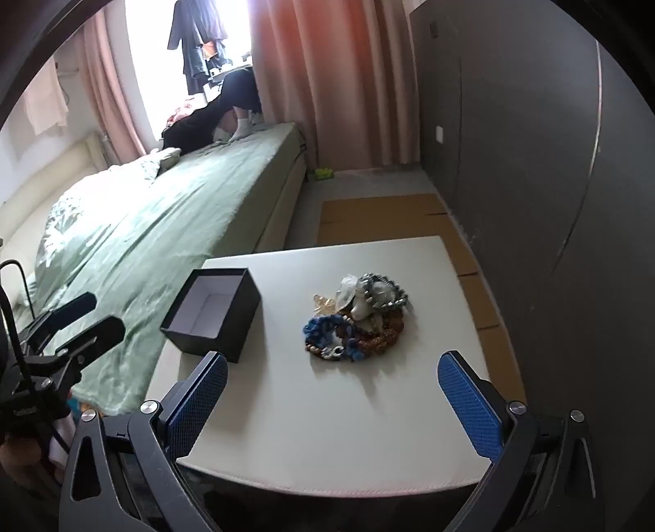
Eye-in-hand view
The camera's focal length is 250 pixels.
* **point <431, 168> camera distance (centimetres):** 137.7
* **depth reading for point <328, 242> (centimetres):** 114.6
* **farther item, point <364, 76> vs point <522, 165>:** point <364, 76>
